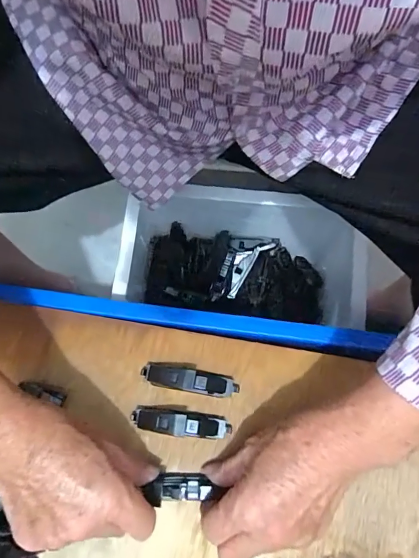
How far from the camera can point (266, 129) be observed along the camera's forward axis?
354 millimetres

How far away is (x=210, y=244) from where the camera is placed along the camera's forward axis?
57.3cm

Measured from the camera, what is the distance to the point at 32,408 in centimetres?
23.2

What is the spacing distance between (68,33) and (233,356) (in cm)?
29.2

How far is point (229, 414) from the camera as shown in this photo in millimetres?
324

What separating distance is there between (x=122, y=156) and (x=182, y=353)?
19.6 cm

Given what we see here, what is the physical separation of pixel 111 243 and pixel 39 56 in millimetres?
415

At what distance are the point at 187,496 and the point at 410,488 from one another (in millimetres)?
182

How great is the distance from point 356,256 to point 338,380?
21.3 cm

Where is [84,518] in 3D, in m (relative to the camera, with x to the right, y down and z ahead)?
(-0.077, 0.148, 0.223)

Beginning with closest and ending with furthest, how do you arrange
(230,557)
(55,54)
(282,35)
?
(282,35) < (230,557) < (55,54)

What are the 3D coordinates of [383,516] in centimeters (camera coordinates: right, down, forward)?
(14.0, 19.2, 29.9)

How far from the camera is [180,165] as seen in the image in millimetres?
397

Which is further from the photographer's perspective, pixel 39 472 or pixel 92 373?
pixel 92 373

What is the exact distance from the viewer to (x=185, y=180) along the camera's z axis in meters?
0.408

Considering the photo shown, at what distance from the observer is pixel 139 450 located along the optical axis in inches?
12.46

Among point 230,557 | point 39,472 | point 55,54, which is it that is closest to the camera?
point 39,472

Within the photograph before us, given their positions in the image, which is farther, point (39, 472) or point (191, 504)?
point (191, 504)

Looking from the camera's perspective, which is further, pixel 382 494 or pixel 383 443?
pixel 382 494

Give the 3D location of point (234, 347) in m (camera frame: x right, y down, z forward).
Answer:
(0.022, 0.063, 0.347)

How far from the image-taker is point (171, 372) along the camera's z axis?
320 millimetres

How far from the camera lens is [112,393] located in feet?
1.080

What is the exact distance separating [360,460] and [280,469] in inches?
1.95
